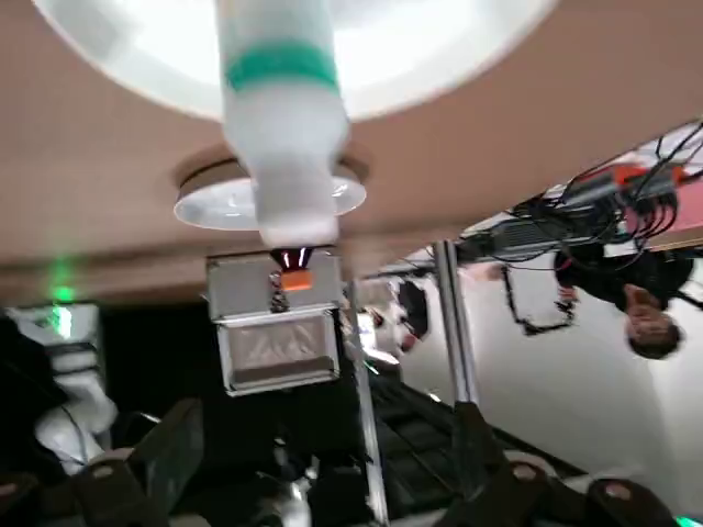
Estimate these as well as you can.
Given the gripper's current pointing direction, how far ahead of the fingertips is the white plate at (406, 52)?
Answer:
69 mm ahead.
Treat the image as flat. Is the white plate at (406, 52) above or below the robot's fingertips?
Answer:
The white plate at (406, 52) appears above the robot's fingertips in the image.
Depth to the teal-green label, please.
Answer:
144 mm.
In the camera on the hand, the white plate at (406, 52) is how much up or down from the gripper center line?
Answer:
Jog 149 mm up.
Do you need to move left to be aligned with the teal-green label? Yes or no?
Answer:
yes
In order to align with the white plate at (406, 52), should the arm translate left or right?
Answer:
The answer is right.
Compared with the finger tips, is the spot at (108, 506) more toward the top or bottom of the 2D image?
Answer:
The spot at (108, 506) is nearer the bottom of the 2D image than the finger tips.
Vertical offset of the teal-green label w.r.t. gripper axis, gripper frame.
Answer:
Move 122 mm up.
